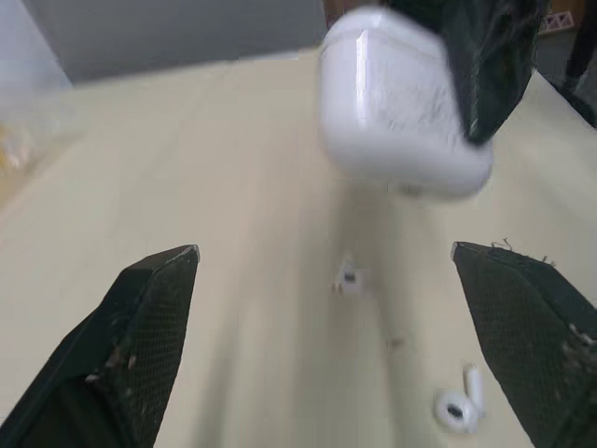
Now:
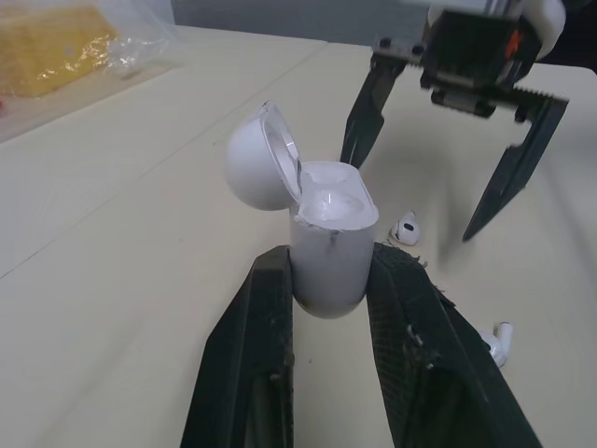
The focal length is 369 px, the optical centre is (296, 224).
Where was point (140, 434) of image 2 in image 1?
out of view
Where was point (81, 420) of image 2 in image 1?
out of view
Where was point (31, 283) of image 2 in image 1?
out of view
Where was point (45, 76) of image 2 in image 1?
out of view
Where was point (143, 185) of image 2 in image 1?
[68, 291]
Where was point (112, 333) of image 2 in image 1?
out of view
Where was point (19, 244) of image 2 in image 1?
out of view
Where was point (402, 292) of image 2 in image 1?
on the gripper
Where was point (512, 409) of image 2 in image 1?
on the gripper
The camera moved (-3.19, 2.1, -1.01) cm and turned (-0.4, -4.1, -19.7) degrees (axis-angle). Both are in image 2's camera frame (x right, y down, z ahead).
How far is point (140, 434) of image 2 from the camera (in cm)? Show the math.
Match in image 1: out of view, so can't triangulate
Depth by eye ~ 14.4 cm
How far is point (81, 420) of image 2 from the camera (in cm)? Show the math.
Match in image 1: out of view, so can't triangulate
Depth by eye ~ 14.8 cm
